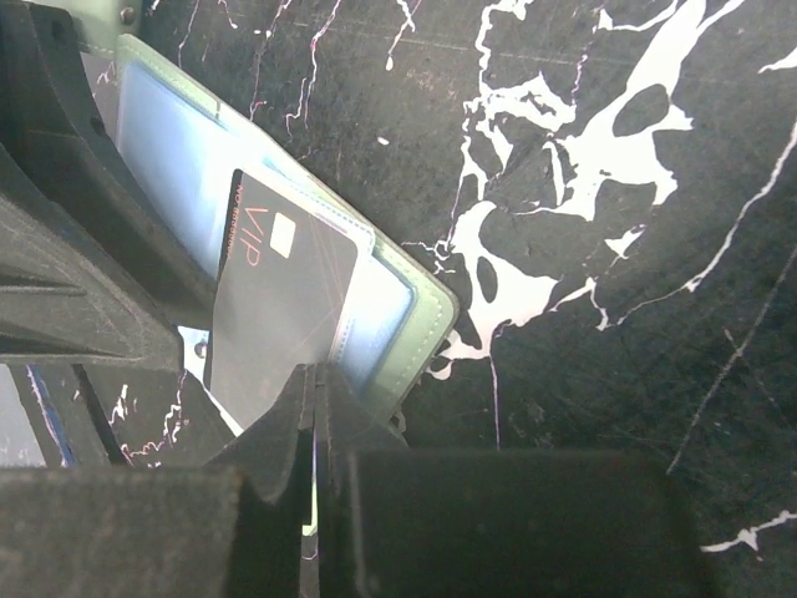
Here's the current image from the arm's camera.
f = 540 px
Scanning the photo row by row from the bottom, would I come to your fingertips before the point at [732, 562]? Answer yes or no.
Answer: No
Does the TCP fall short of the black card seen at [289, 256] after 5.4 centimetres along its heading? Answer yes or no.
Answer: No
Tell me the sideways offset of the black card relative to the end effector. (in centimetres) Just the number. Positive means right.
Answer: -0.8
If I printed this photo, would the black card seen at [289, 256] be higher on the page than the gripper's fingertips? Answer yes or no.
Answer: Yes
